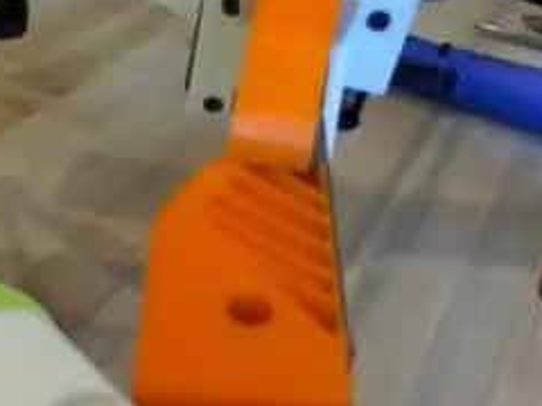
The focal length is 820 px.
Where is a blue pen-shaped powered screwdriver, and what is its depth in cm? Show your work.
Location: (497, 82)
Opposite edges: (487, 117), (506, 60)
Size in pixels = sqrt((506 - 487)^2 + (117 - 60)^2) = 60 px
True size: about 4.6 cm
Distance = focal length * true size / size in pixels = 820 * 4.6 / 60 = 62.9 cm
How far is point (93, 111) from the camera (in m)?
0.557
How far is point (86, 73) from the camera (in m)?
0.600
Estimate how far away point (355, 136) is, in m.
0.587
